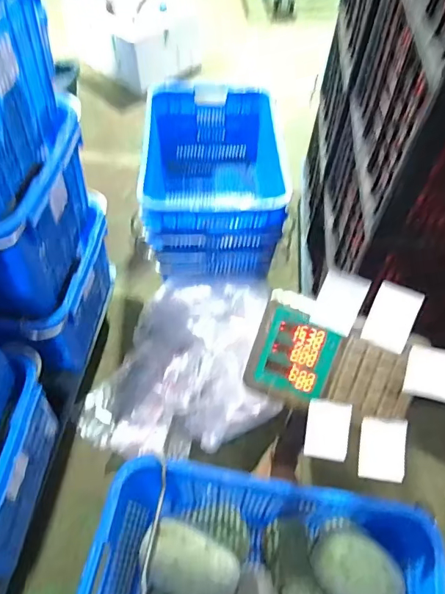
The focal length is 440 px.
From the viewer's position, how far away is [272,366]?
0.662 m

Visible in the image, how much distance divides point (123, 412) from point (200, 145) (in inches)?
37.67

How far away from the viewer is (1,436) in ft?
2.729

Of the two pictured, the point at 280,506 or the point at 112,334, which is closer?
the point at 280,506

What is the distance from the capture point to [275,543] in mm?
929

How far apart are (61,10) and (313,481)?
228.1 cm

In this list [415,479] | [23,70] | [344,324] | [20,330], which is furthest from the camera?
[415,479]

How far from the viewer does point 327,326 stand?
2.098ft

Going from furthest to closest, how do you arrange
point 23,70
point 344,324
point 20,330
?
point 20,330 > point 23,70 > point 344,324

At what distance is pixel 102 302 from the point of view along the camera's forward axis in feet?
4.191

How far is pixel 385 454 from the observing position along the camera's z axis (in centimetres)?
63.1

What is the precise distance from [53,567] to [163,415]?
44.1 cm

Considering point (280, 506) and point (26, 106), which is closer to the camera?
point (26, 106)

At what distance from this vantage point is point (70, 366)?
3.682 ft

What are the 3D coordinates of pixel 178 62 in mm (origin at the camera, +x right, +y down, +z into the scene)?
(-216, -1159, 2166)

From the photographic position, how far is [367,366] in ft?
2.064

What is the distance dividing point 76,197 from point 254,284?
56.9 centimetres

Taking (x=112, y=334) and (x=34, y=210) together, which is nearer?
(x=34, y=210)

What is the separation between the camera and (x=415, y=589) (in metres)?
0.797

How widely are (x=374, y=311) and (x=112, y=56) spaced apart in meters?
2.037

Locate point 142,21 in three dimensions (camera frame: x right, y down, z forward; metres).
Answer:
(-0.385, -1.332, 2.120)

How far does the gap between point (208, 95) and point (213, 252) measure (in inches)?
23.15

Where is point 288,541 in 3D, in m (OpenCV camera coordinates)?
(0.140, 0.521, 0.927)
